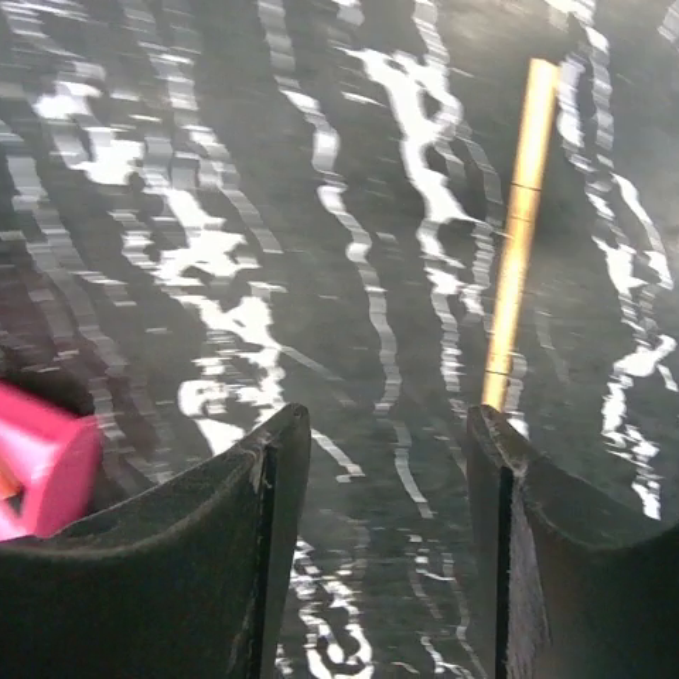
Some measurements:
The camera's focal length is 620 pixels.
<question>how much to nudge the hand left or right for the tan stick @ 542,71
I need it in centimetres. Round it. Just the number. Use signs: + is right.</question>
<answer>5</answer>
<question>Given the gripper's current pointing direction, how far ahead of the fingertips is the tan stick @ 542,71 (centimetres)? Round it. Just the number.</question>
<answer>11</answer>
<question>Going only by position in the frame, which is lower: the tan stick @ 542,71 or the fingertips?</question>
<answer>the fingertips</answer>
